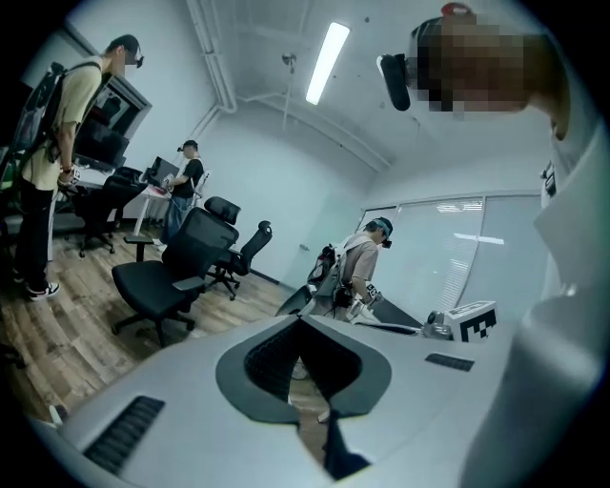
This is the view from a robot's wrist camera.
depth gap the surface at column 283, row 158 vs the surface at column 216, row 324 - 145 centimeters
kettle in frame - NO
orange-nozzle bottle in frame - NO
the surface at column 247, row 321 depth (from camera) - 153 centimeters
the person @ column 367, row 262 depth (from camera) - 99 centimeters
